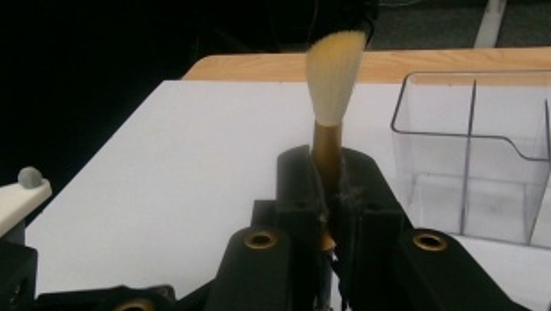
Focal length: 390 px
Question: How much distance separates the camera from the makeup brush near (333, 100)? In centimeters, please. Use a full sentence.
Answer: Along the camera's viewing axis, the makeup brush near (333, 100) is 8.3 cm out.

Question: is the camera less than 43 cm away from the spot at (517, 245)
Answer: Yes

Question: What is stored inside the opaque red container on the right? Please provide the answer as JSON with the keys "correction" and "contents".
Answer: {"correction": "The container on the right is clear and colourless, not opaque red.", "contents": "It appears to be empty."}

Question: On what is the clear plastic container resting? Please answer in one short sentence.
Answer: The clear plastic container is resting on a white surface.

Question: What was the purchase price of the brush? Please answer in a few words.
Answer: The photo cannot show this.

